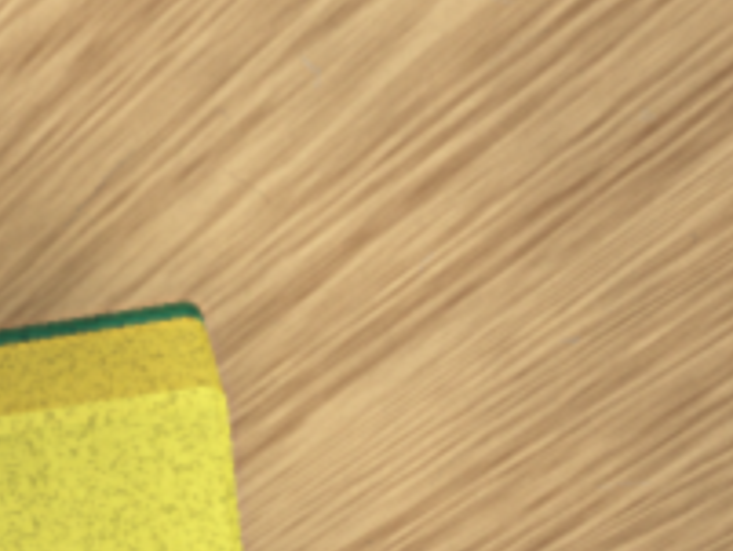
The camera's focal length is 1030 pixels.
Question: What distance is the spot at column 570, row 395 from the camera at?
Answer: about 225 millimeters

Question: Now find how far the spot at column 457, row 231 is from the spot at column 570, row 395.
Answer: about 46 millimeters

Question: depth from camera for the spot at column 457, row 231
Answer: about 203 millimeters

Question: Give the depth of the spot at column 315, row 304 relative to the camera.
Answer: about 201 millimeters

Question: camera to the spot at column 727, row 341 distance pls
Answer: about 228 millimeters

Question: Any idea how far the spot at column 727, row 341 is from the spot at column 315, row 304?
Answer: about 81 millimeters

